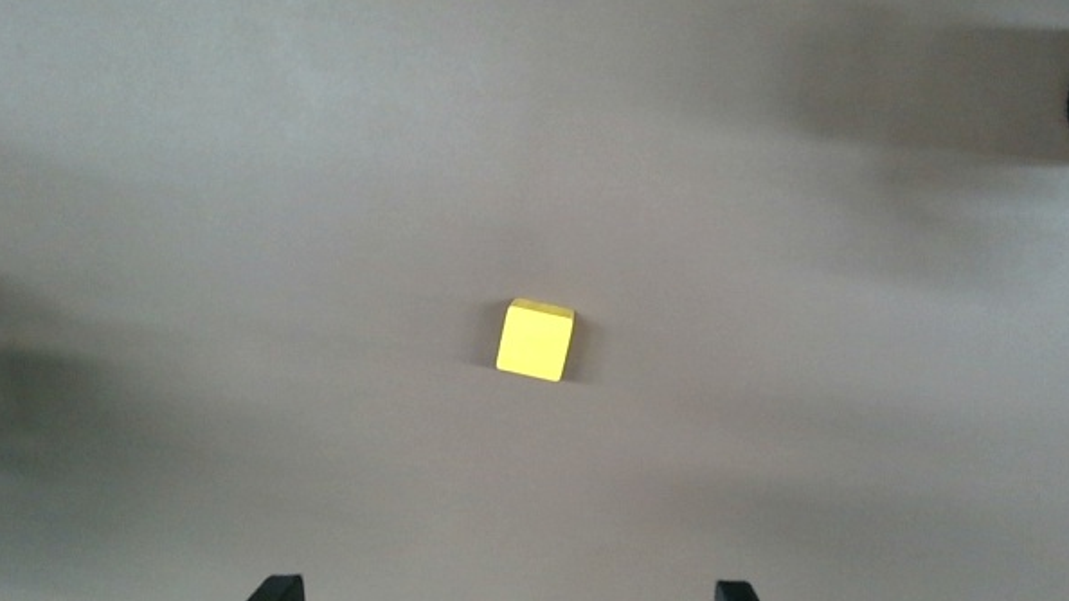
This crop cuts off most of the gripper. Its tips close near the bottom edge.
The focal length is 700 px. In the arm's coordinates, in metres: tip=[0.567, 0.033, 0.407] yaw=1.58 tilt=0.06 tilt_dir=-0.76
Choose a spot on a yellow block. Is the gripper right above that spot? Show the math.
Yellow block: pixel (540, 328)
Going straight down, the gripper lands at: (564, 347)
Error right in the image ≈ -0.018 m
Error up in the image ≈ 0.014 m
Image right, in the arm's axes = (cos(yaw), sin(yaw)) = (cos(1.58), sin(1.58)) = (-0.009, 1.000)
Image up, in the arm's axes = (-sin(yaw), cos(yaw)) = (-1.000, -0.009)
Move = error right × image right + error up × image up = -0.018 × (-0.009, 1.000) + 0.014 × (-1.000, -0.009) = (-0.014, -0.018) m
Goal = tip + move = (0.567, 0.033) + (-0.014, -0.018) = (0.553, 0.015) m
Length of the move = √((-0.014)² + (-0.018)²) = 0.023 m
Lined up (within 0.02 m)? 0.023 ≥ 0.02, so no
